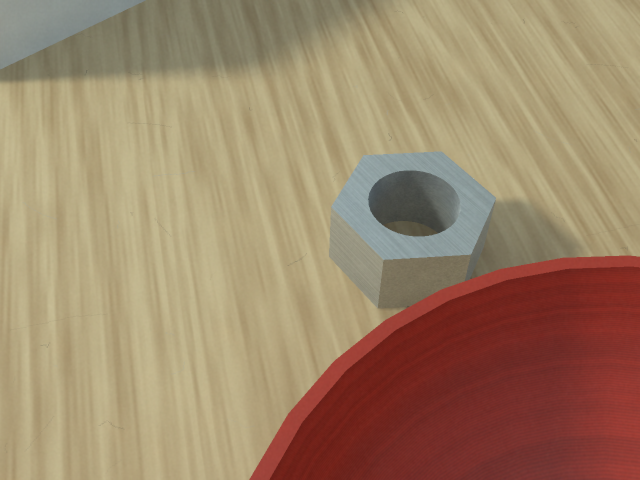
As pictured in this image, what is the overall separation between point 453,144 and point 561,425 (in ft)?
0.365

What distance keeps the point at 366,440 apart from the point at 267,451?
29mm

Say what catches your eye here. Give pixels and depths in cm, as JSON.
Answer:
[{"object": "nut", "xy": [411, 199], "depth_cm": 23.9}]

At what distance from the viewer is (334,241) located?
8.97 inches

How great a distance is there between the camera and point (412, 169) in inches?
9.07

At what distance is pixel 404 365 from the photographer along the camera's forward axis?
0.167 meters

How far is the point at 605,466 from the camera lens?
18.4cm

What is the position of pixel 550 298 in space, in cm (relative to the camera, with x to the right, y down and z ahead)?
(4.8, 1.2, 17.5)

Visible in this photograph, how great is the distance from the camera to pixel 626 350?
0.182 metres

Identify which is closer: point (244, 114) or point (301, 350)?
point (301, 350)

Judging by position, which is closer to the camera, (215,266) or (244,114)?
(215,266)

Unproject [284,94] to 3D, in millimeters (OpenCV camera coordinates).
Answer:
(-12, -49, 283)

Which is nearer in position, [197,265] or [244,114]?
[197,265]

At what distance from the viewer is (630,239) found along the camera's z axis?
242 mm

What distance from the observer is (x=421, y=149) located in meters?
0.266

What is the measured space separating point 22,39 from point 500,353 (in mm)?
202

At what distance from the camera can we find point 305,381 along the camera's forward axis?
208 mm
